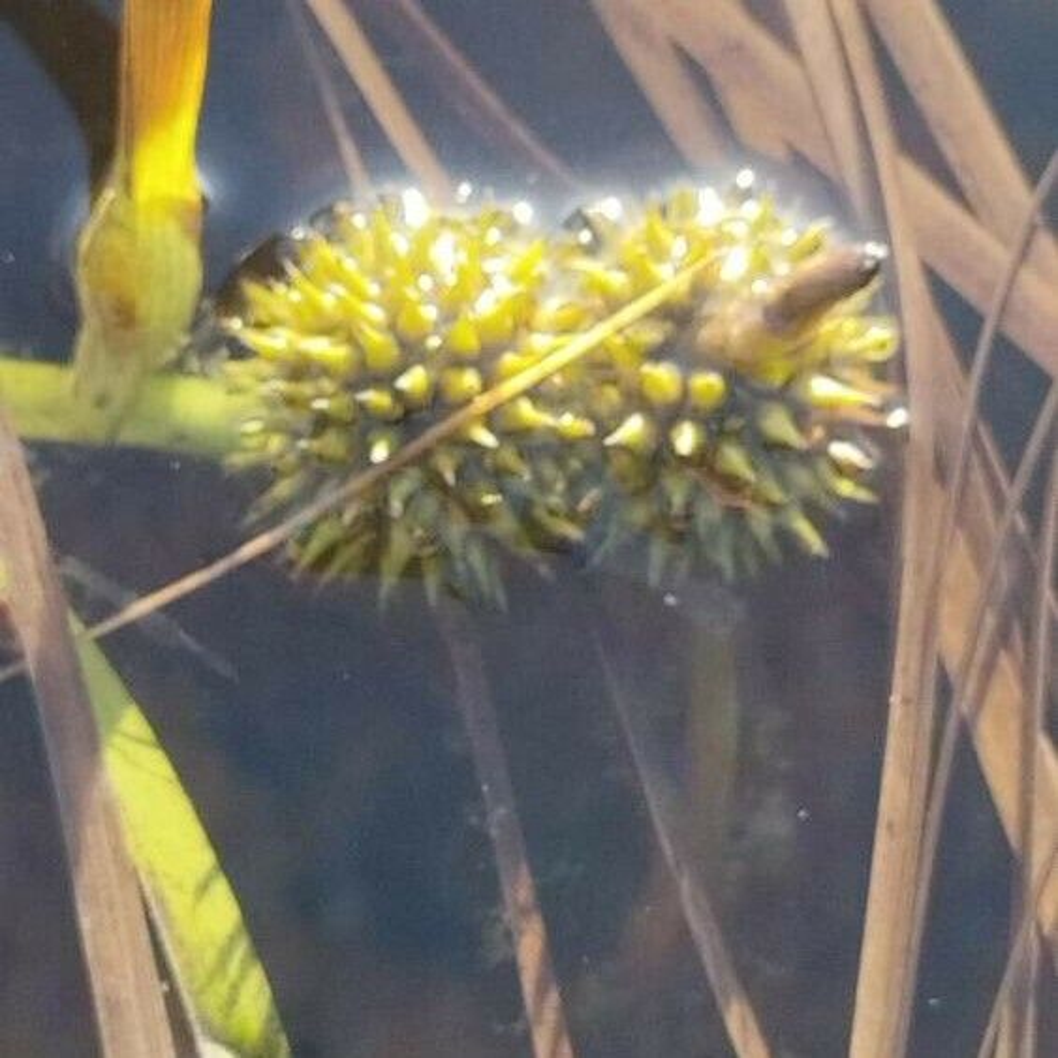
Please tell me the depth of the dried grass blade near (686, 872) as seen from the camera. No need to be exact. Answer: 13 centimetres
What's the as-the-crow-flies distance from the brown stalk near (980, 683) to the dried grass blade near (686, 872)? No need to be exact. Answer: 2 centimetres
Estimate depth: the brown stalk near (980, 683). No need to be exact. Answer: 13 centimetres
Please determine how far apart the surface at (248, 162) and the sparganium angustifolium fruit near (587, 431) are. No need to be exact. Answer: 3 centimetres
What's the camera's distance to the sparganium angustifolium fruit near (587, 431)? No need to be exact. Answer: 12 centimetres
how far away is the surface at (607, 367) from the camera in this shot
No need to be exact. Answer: 12 centimetres
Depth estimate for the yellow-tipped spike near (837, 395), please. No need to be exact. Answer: 12 centimetres
